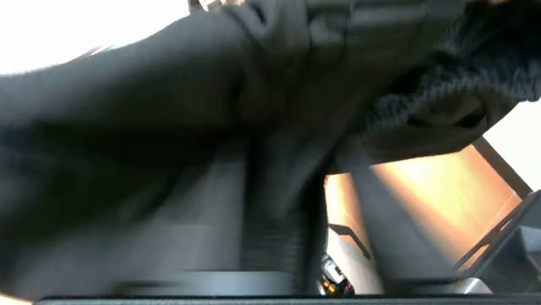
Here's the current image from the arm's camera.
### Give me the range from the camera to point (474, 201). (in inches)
56.5 inches

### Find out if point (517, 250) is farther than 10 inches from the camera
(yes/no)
Yes

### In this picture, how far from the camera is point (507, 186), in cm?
148.0 centimetres

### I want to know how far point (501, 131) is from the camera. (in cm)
133.6 centimetres

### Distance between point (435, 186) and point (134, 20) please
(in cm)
169.9 centimetres

